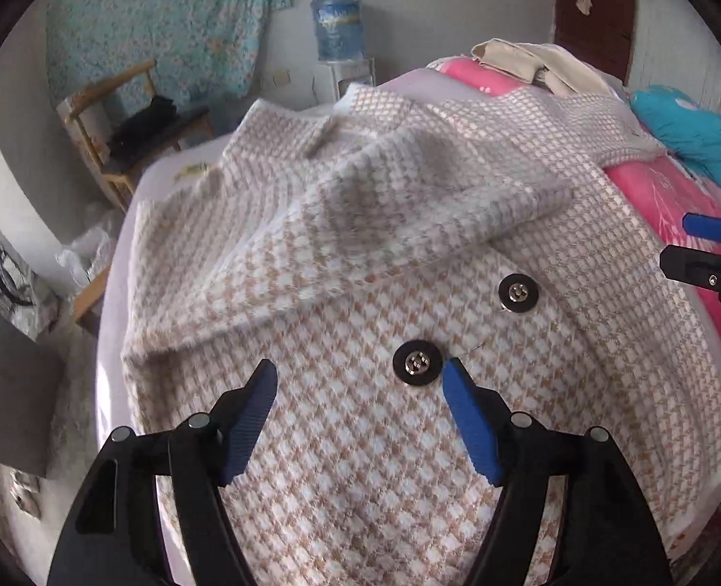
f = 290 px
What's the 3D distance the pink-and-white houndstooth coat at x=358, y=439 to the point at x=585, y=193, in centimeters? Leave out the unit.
29.3

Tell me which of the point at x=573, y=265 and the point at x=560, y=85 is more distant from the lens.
point at x=560, y=85

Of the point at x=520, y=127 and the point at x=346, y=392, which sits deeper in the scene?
point at x=520, y=127

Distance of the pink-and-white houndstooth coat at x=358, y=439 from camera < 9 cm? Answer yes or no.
No.

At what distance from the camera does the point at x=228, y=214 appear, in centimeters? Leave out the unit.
24.0

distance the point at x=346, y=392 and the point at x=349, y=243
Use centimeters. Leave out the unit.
9.0

